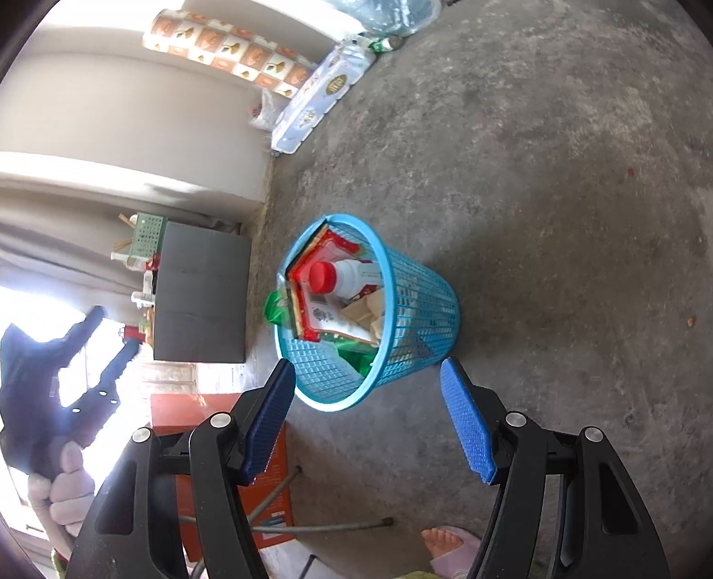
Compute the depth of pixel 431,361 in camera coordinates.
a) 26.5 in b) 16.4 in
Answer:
b) 16.4 in
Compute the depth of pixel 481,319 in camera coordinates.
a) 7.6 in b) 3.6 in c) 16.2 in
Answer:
c) 16.2 in
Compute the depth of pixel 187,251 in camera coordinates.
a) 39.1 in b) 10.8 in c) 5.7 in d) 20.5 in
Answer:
a) 39.1 in
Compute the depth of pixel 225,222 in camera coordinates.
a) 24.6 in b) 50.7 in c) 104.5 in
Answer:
b) 50.7 in
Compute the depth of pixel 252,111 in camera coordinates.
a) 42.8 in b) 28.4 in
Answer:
a) 42.8 in
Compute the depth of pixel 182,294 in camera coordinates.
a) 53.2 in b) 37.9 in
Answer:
b) 37.9 in
